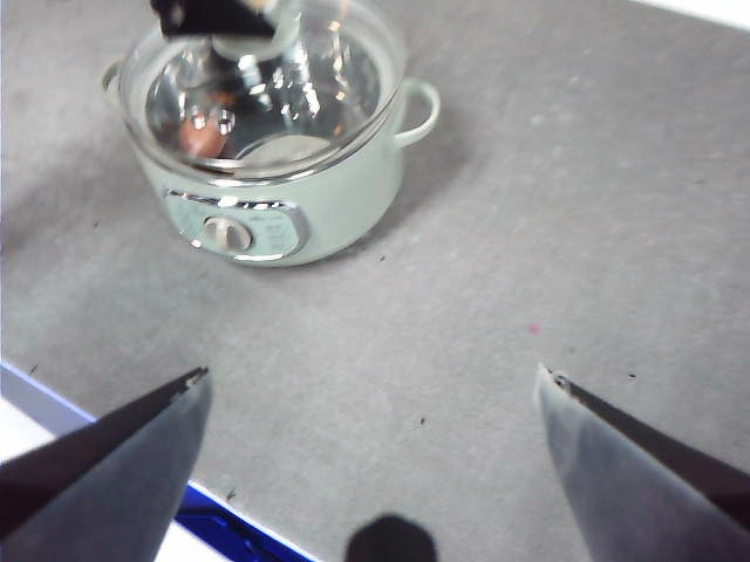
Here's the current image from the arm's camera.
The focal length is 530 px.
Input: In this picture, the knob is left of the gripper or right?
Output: Looks like left.
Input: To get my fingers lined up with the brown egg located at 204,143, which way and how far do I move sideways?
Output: 16.9 cm to the left, approximately.
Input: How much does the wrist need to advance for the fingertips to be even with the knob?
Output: Close to 31.2 cm.
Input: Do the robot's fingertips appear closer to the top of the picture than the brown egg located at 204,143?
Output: No.
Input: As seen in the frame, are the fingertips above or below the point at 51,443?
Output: The fingertips appear above the point at 51,443 in the frame.
